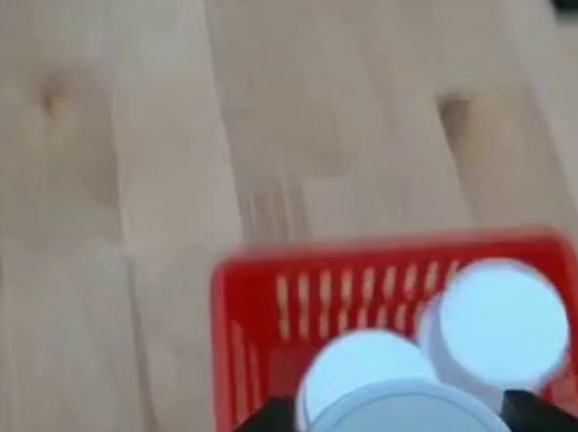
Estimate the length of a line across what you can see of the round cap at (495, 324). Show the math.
Physical span ~ 3.5 cm
Edges: (439, 324), (569, 324)
Span in the image = 569 - 439 = 130 px
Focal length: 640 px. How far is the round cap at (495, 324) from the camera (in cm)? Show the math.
Depth = focal length * physical span / span in the image = 640 * 3.5 / 130 = 17.2 cm
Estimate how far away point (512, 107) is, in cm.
28.9
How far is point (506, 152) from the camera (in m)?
0.280
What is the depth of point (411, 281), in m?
0.211
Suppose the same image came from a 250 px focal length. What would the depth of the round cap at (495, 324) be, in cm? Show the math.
Depth = focal length * physical span / span in the image = 250 * 3.5 / 130 = 6.7 cm
